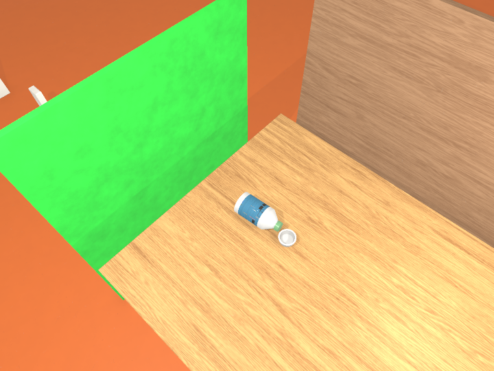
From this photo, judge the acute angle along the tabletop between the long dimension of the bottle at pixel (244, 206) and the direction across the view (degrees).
37 degrees

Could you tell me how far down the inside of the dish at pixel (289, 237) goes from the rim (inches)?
0.7 inches

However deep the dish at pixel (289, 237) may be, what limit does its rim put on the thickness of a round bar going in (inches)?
1.7 inches

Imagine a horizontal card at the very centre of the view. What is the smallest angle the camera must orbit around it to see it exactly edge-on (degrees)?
57 degrees

